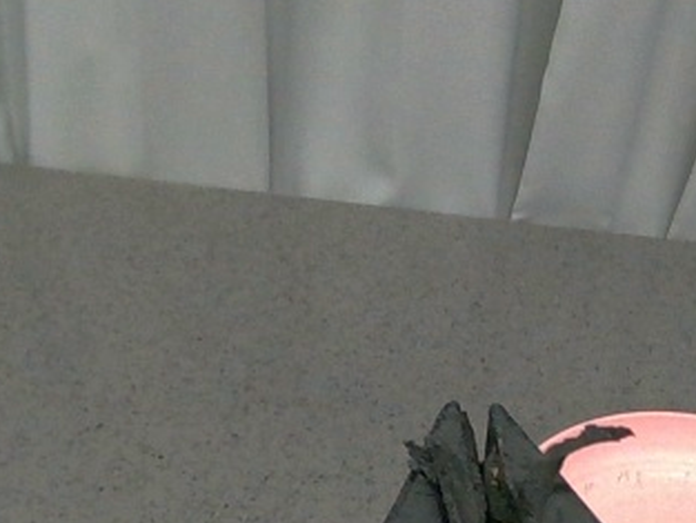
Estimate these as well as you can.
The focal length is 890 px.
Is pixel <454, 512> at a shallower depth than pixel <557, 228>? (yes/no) yes
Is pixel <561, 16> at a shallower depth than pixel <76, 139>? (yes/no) yes
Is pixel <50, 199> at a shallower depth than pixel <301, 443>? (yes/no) no
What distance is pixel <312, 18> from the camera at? 666 millimetres
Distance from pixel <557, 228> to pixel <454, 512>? 661 millimetres
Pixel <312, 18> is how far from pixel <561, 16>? 183 millimetres
